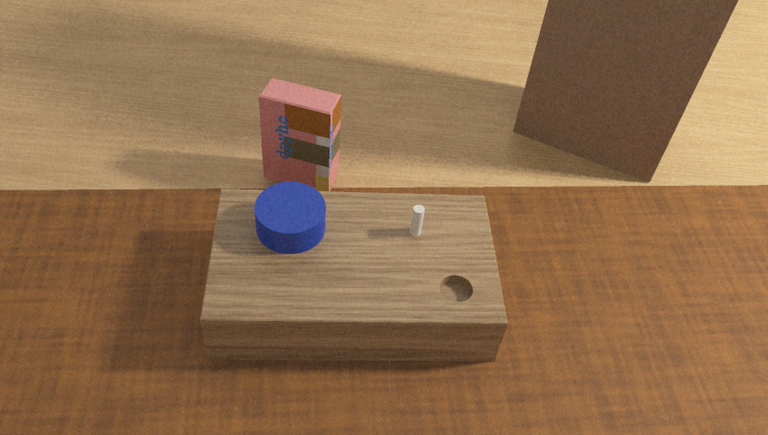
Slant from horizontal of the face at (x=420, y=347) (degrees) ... 90°
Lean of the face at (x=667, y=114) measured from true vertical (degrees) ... 0°
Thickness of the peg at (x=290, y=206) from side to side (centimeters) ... 3.1 centimetres
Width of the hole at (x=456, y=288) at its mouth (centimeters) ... 1.4 centimetres
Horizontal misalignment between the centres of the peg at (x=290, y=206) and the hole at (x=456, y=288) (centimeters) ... 7.8 centimetres
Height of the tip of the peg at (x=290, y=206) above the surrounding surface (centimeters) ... 1.4 centimetres
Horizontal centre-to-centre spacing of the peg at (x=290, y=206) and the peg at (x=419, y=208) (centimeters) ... 5.6 centimetres
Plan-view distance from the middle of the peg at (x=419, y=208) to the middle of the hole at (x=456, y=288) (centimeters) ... 3.5 centimetres
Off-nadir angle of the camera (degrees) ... 43°
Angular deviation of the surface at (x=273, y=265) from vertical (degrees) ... 90°
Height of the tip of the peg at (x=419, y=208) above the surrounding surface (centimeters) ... 1.5 centimetres
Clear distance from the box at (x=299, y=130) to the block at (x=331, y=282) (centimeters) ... 2.6 centimetres
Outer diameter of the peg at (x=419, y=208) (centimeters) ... 0.5 centimetres
